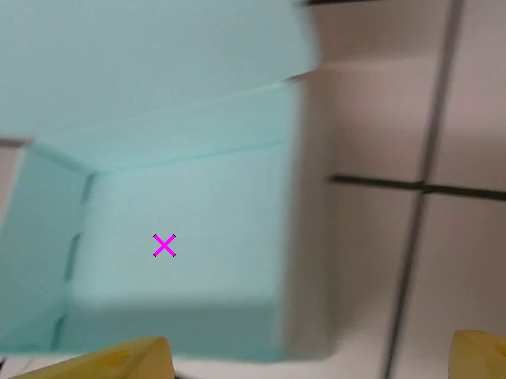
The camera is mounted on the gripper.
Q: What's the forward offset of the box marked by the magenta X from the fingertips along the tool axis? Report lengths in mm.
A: 119 mm
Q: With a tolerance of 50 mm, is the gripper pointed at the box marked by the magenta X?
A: no
